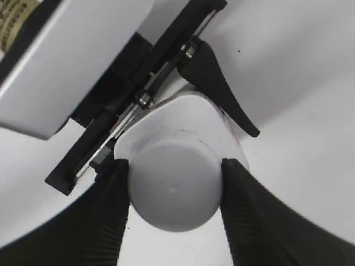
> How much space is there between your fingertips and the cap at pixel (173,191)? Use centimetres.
The gap is 1.7cm.
